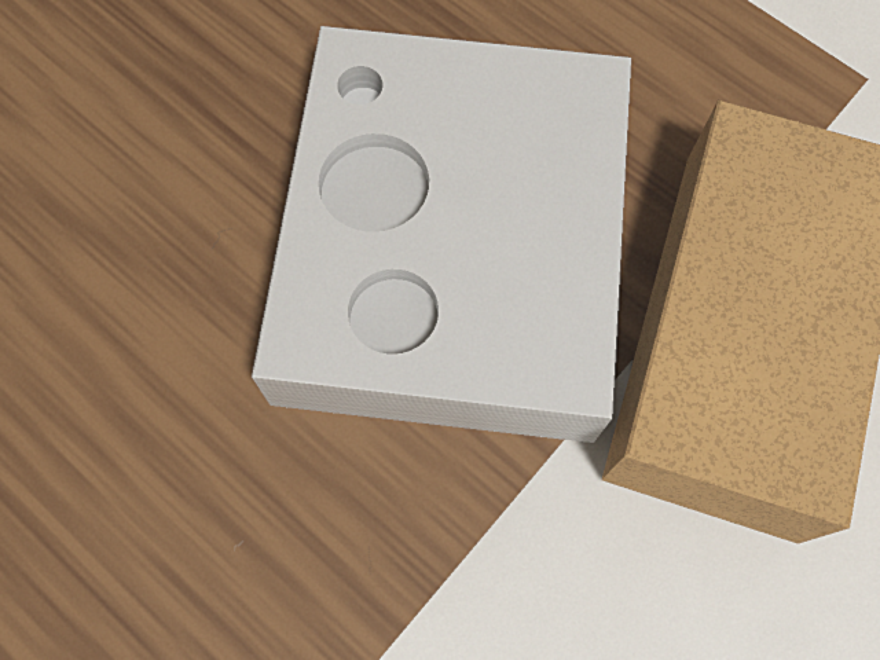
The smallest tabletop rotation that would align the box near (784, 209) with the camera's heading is 17 degrees.
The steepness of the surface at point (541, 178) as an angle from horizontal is 0 degrees.
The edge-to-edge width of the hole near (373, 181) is 0.031 m.
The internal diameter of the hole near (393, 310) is 0.024 m.
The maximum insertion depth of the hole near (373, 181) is 0.007 m.
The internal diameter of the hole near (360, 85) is 0.013 m.
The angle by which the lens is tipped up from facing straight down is 20 degrees.
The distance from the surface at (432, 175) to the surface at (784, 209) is 0.096 m.
